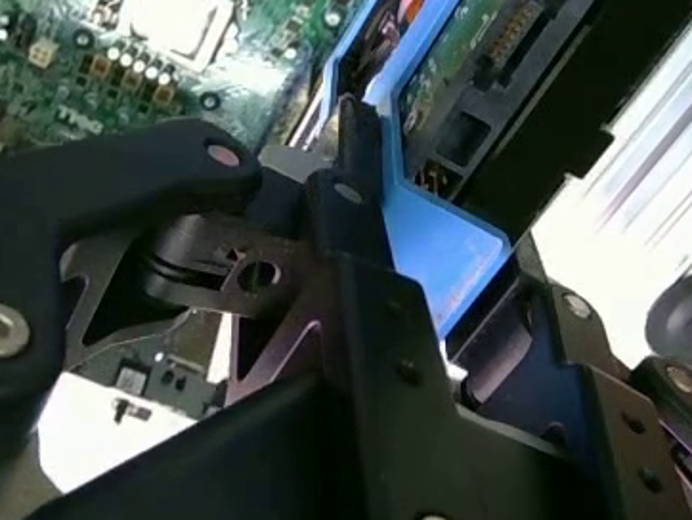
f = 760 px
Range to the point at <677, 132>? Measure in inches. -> That's 17.9 inches.
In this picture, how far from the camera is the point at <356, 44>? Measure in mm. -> Roughly 221 millimetres.
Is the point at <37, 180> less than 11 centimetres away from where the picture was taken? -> Yes.
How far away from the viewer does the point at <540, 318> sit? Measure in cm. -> 12.3 centimetres or so.
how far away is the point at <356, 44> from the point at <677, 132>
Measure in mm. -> About 308 millimetres apart.
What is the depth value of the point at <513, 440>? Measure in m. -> 0.091 metres, roughly.
